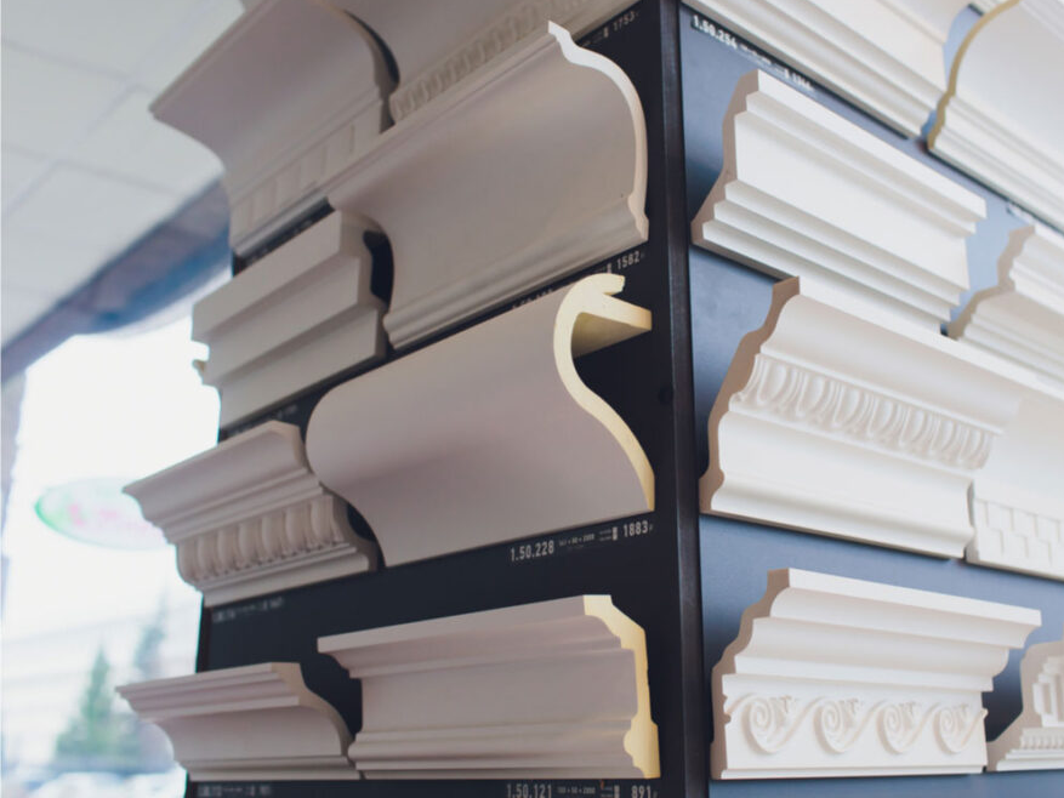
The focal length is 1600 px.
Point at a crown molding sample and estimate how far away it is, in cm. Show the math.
Location: (488, 431)
Edges: (331, 488), (650, 326)
Size in the image = √((650 − 331)² + (488 − 326)²) = 358 px
Real size ≈ 28.0 cm
Depth = focal length × real size ÷ size in the image = 1600 × 28.0 ÷ 358 = 125.1 cm
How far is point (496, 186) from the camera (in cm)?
136.4
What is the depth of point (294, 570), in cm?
157.9
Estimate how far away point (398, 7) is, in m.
1.520
